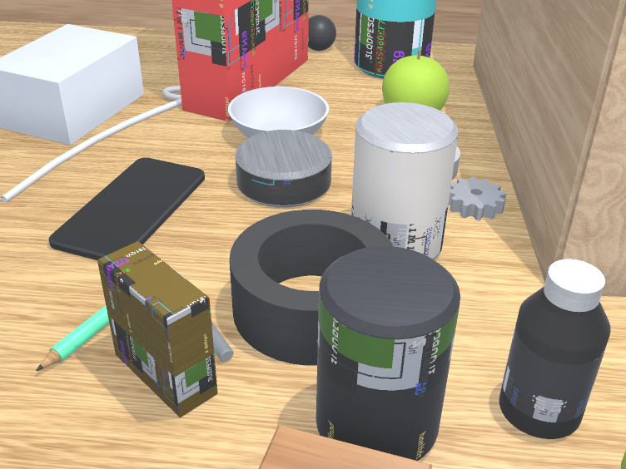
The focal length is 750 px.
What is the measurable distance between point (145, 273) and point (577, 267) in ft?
0.808

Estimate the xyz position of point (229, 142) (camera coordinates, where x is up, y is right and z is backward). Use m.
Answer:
(0.091, -0.082, -0.743)

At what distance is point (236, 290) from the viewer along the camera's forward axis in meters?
0.498

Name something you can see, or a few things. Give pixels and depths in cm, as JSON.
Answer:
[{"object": "bottle", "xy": [556, 352], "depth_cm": 41.0}, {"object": "can", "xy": [283, 168], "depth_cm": 63.5}, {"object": "bowl", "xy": [278, 111], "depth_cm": 77.8}]

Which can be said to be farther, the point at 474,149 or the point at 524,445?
the point at 474,149

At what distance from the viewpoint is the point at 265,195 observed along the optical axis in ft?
2.100

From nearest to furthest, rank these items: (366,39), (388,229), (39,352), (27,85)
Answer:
(39,352)
(388,229)
(27,85)
(366,39)

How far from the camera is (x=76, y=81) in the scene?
2.356 feet

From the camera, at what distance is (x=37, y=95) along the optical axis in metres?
0.714

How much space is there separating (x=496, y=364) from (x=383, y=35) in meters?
0.460

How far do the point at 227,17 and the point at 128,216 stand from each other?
0.748 ft

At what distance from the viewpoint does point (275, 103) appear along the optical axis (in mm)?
779

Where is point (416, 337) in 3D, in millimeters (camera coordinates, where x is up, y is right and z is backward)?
(-50, 51, -367)

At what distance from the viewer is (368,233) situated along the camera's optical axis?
21.14 inches

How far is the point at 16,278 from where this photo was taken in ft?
1.859

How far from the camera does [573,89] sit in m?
0.518

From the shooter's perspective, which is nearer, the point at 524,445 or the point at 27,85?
the point at 524,445

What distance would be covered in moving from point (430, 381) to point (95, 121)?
0.500 meters
